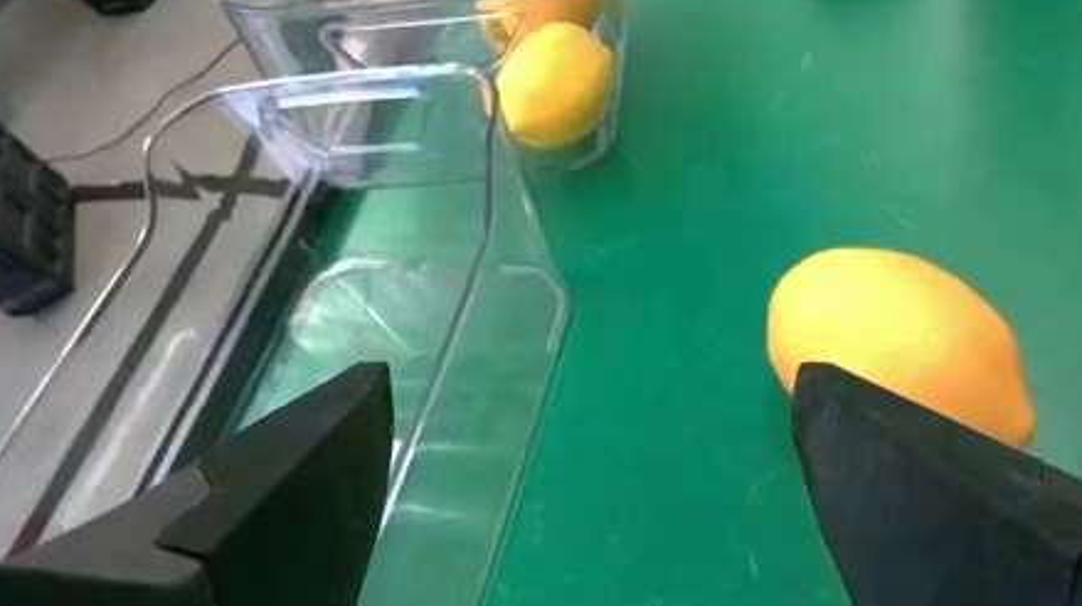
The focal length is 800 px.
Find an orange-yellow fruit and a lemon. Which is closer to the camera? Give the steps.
Orange-yellow fruit: pixel (878, 316), depth: about 22.1 cm
Lemon: pixel (555, 75), depth: about 35.6 cm
Comparison: 22.1 < 35.6
Closer to the camera: orange-yellow fruit
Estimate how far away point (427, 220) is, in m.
0.400
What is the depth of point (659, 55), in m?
0.412
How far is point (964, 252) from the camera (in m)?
0.281
